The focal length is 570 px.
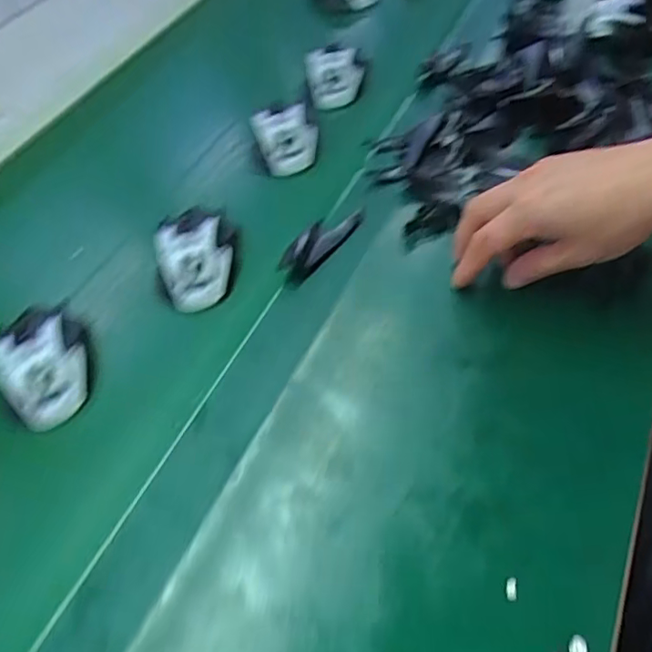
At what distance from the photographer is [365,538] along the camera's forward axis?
365 millimetres

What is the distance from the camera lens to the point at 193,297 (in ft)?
1.60

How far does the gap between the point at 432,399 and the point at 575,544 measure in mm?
129

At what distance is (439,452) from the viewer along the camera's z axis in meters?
0.39

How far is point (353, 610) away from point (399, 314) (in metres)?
0.23

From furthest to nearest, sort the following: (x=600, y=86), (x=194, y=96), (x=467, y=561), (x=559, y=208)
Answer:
(x=194, y=96) → (x=600, y=86) → (x=559, y=208) → (x=467, y=561)

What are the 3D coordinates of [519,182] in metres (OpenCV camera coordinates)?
(0.138, -0.102, 0.407)

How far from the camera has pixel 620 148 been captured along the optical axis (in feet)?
1.27

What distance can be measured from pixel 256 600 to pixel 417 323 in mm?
236

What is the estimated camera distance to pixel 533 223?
15.62 inches

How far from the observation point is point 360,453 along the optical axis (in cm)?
39.7

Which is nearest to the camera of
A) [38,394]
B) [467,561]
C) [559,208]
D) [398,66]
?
[467,561]

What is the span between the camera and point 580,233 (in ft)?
1.27

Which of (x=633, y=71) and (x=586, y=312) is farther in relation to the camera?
(x=633, y=71)

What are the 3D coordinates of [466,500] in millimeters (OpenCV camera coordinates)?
(92, 115, 375)

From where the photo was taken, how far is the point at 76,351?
0.45 metres

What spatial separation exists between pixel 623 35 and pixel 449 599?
0.61m

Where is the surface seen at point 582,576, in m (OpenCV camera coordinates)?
(0.153, 0.150, 0.341)

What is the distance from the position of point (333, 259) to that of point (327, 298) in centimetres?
4.3

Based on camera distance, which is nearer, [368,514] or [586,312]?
[368,514]

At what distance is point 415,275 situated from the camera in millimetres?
489

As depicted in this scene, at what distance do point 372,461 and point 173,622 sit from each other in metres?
0.16

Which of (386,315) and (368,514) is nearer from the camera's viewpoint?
(368,514)
